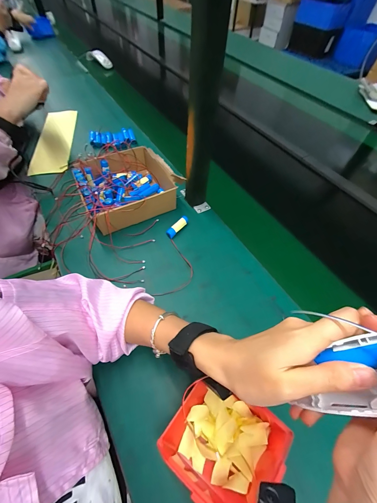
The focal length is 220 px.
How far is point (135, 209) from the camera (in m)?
0.521
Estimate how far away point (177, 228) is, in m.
0.522
